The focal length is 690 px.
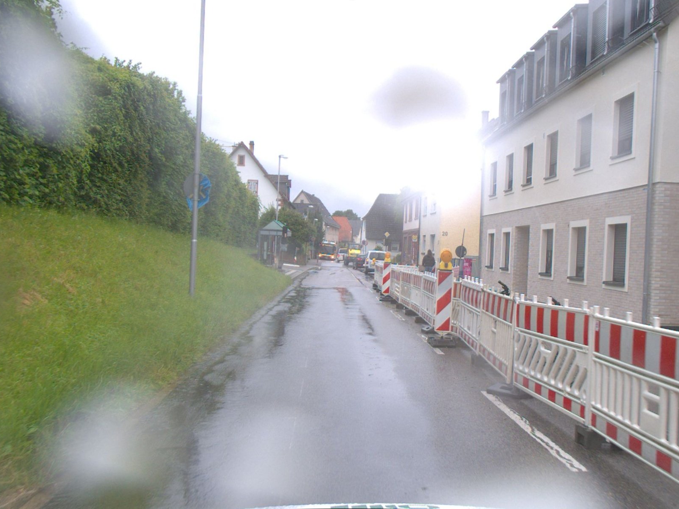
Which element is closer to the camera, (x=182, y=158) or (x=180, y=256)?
(x=180, y=256)

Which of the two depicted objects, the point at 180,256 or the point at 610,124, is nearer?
the point at 610,124

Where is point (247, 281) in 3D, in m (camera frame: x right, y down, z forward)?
(-3.14, 0.89, 23.50)

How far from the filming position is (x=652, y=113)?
48.1 ft

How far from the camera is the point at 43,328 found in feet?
23.3

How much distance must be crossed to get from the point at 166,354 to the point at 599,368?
17.4 ft

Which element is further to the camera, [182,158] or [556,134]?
[182,158]

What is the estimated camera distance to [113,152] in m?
17.7

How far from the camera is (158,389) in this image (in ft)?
24.8

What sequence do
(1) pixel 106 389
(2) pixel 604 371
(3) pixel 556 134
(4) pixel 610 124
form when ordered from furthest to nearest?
(3) pixel 556 134, (4) pixel 610 124, (1) pixel 106 389, (2) pixel 604 371

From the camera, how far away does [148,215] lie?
21.6 m

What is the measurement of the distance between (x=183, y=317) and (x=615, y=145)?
11.1 meters

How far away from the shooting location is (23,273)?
875cm

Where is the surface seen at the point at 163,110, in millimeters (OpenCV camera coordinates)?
(-5256, -4083, 20499)

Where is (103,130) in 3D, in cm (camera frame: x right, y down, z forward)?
(-570, -285, 1663)

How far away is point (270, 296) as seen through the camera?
74.6ft

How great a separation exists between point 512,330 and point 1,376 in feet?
17.8

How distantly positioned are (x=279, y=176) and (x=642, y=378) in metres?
70.0

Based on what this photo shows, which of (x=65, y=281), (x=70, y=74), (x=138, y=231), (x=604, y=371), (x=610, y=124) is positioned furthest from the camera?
(x=138, y=231)

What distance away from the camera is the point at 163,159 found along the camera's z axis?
69.4 feet

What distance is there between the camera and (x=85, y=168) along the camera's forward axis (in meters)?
15.4

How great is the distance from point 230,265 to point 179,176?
3592 mm

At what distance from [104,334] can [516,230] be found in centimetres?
1922
